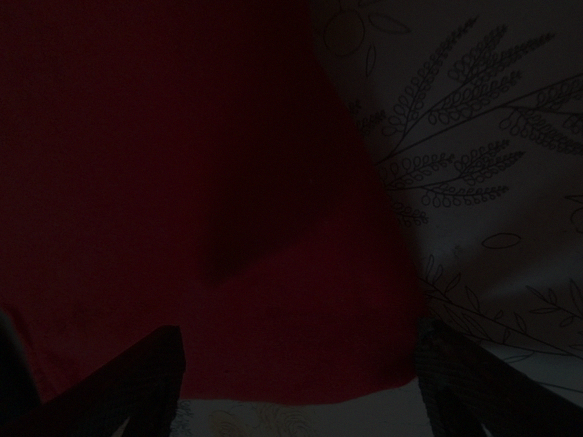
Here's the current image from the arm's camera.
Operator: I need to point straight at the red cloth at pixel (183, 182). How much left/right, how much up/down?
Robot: 1.5 inches left and 1.2 inches up
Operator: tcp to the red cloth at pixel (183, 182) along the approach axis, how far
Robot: ~1.5 inches
